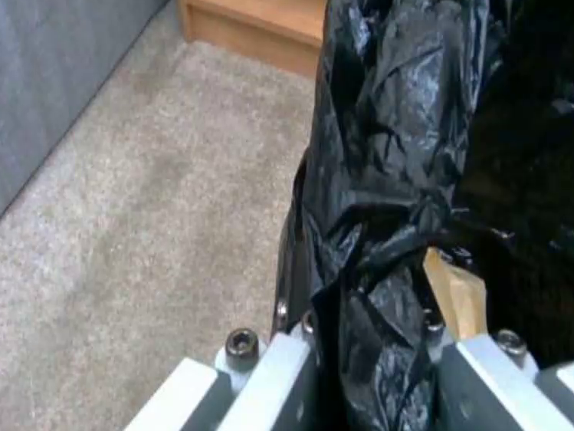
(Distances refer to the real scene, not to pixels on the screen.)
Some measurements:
The distance separating pixel x=267, y=133 and pixel x=48, y=276 is roughly 0.306 m.
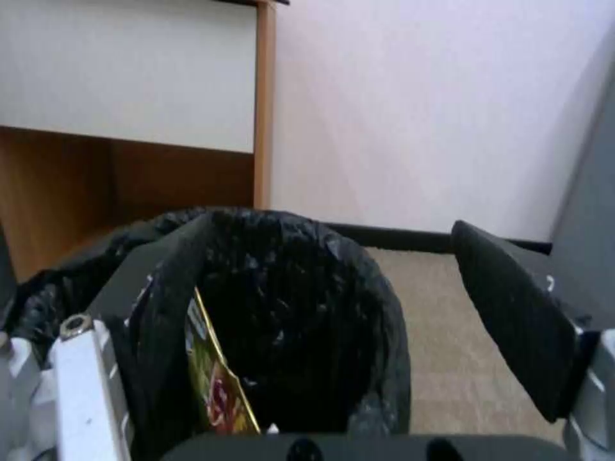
The distance separating the bag at x=359, y=274 and the gold snack wrapper at x=215, y=378 is roughly 0.154 m.
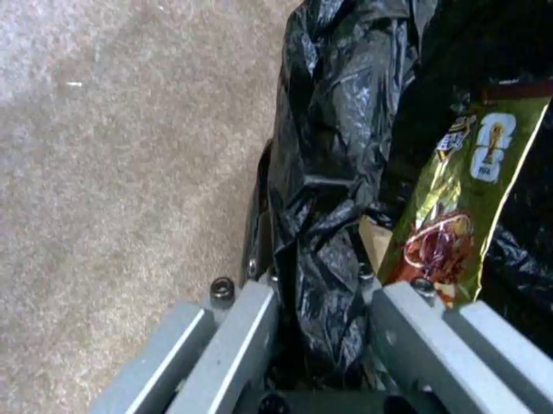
The distance separating pixel x=256, y=149 and pixel x=84, y=34 is roughly 0.219 m.
